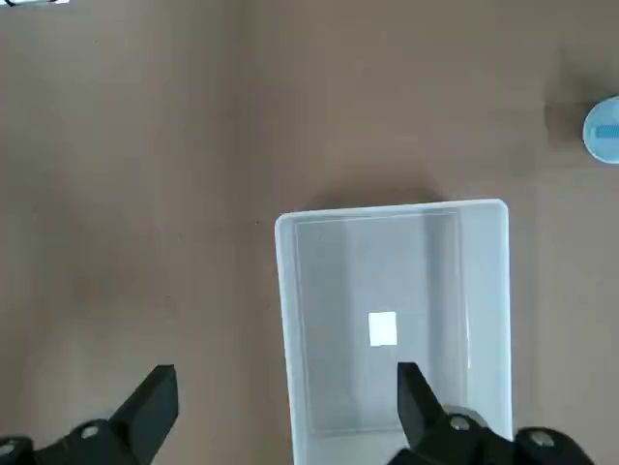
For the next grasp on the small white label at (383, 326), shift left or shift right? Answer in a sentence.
To center on the small white label at (383, 326), the arm must translate right.
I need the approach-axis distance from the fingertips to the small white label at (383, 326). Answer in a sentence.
Looking down the gripper's axis, the fingertips are behind the small white label at (383, 326) by 328 millimetres.
